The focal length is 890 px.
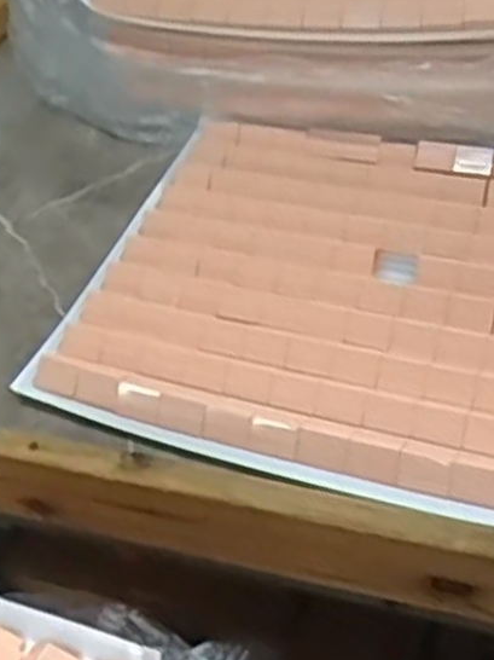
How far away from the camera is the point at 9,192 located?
2.496 feet

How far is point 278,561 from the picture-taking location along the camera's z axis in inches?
21.26

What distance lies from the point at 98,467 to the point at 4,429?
0.283 ft

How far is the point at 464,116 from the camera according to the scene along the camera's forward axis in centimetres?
64.9

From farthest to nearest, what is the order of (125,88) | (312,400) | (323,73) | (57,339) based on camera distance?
(125,88), (323,73), (57,339), (312,400)

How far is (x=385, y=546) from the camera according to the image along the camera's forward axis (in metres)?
0.49

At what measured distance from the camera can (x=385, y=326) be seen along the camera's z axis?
57.3 centimetres

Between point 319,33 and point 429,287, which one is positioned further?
point 319,33

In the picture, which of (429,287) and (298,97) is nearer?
(429,287)

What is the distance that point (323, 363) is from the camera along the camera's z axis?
563 mm

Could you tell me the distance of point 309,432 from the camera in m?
0.53

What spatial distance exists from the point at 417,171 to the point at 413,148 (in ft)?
0.07

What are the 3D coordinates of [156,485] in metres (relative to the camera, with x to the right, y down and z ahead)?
(-0.051, 0.088, 0.522)

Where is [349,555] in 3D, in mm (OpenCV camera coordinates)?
(58, 126, 509)

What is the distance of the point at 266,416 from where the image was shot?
54.7cm

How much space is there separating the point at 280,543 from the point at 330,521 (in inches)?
1.71

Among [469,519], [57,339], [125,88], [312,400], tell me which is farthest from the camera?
[125,88]

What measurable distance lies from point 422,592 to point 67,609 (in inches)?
11.11

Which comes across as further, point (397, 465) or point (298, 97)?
point (298, 97)

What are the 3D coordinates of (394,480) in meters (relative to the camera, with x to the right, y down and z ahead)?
(0.084, 0.085, 0.509)

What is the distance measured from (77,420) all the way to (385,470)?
0.20 m

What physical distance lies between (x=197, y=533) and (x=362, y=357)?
0.15 m

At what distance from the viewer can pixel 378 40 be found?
2.097 ft
